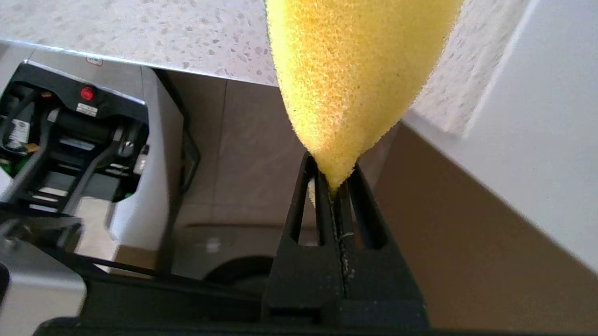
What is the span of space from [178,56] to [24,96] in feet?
2.948

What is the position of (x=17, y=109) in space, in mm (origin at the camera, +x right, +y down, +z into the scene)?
(-748, -151, 788)

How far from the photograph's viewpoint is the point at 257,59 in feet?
0.645

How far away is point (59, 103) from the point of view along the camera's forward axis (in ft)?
2.635

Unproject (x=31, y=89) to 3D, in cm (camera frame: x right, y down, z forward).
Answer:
(-70.3, -20.3, 77.9)

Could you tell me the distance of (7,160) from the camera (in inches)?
32.14

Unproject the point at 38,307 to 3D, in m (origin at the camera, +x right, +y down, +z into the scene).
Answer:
(-0.227, 0.123, 0.258)

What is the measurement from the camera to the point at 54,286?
0.261 m

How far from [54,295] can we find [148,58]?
23.2cm

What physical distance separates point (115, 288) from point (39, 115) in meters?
0.793

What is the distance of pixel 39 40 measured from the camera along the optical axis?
0.170 m

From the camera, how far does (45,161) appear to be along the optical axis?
84.4 cm

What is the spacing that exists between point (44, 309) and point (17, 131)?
0.797 m

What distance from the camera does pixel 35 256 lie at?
27.4 cm

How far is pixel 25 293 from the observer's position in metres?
0.253

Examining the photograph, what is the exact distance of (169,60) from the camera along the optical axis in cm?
18.7
